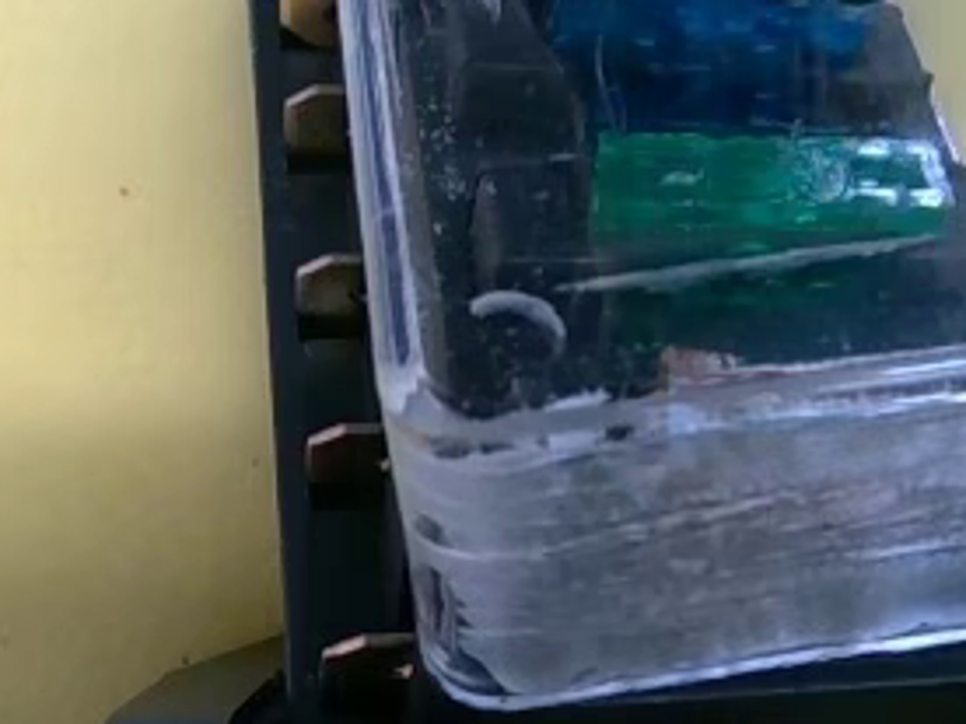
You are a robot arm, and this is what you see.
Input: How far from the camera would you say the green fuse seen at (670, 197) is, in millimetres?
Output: about 74 mm
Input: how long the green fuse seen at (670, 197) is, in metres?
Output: about 0.019 m
